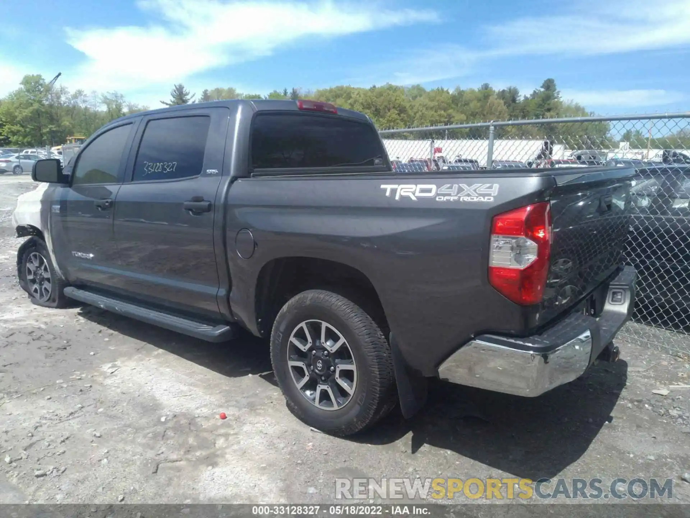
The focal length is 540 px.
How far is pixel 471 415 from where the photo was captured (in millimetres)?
3541

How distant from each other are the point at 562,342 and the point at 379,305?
1048 mm

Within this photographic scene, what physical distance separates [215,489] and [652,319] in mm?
4506

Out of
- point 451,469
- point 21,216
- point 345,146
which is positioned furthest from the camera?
point 21,216

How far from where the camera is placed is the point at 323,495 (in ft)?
9.12

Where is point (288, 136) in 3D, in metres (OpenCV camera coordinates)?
(-0.43, -0.94, 4.11)

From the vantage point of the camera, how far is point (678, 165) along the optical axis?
5.16m

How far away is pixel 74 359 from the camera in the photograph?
4562mm

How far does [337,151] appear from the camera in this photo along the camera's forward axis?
4535mm

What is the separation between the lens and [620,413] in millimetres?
3648

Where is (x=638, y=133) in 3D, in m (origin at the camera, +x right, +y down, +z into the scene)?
(2.68, -1.15, 4.92)

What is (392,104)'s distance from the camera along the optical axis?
7700 cm

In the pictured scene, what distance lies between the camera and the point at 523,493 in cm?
280

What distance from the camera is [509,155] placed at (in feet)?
23.5

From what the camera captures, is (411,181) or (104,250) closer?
(411,181)

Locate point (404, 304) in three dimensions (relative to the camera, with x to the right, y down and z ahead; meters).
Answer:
(0.31, 0.23, 2.80)

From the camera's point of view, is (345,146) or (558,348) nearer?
(558,348)

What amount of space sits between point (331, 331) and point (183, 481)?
1.15 meters

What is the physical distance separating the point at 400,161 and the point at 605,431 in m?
6.20

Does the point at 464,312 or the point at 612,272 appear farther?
the point at 612,272

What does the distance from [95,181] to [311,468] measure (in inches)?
134

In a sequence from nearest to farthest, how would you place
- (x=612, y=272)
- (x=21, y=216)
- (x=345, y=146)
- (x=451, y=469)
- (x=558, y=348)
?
(x=558, y=348), (x=451, y=469), (x=612, y=272), (x=345, y=146), (x=21, y=216)

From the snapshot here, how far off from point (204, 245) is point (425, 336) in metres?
1.78
